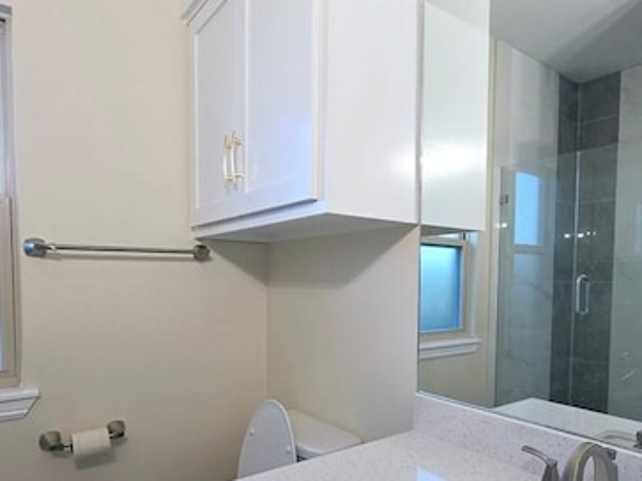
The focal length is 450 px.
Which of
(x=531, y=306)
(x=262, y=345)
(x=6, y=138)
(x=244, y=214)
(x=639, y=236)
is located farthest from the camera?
(x=262, y=345)

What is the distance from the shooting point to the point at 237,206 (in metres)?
1.42

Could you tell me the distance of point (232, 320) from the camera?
75.0 inches

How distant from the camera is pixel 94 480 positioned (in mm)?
1600

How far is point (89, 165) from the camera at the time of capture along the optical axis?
1677 mm

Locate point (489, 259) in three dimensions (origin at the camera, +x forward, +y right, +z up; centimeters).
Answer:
(121, 47, -6)

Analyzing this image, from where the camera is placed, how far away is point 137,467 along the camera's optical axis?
65.6 inches

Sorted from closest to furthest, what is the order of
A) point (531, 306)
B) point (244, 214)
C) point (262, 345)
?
point (531, 306)
point (244, 214)
point (262, 345)

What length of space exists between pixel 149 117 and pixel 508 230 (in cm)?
133

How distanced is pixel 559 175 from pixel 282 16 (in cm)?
79

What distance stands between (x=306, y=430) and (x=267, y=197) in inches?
31.5

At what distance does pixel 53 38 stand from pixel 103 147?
0.35 meters

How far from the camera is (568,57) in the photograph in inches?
43.0

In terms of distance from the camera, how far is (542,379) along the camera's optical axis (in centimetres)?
100

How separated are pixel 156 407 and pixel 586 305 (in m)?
1.52

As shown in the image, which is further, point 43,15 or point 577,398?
point 43,15

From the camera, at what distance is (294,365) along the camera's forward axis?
176 centimetres

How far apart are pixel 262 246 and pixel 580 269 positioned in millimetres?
1334

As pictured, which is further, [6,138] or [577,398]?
[6,138]

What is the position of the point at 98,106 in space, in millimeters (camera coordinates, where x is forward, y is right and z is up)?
(1713, -737, 430)

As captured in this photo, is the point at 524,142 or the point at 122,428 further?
the point at 122,428

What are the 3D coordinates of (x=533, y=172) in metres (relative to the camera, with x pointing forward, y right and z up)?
(1.15, 0.56, 0.17)

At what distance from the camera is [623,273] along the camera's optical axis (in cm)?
89
